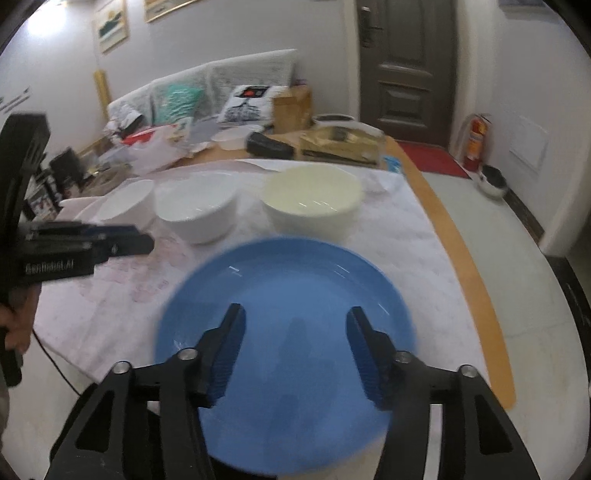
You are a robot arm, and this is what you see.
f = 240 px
(1) What's the distance to the cream bowl near (312, 200) from the camera position? Reply in plain English.
Solution: I'd say 31.8 centimetres.
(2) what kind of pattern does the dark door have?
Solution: raised rectangular panels
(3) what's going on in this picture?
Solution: a gripper is in front of a big blue plate on a cloth-covered table with some pale bowls, in a room with a dark door and a fire extinguisher.
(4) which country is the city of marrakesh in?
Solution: morocco
(5) distance from camera to the blue plate near (287, 289)? Reply in plain English.
Solution: Its depth is about 22.4 centimetres.
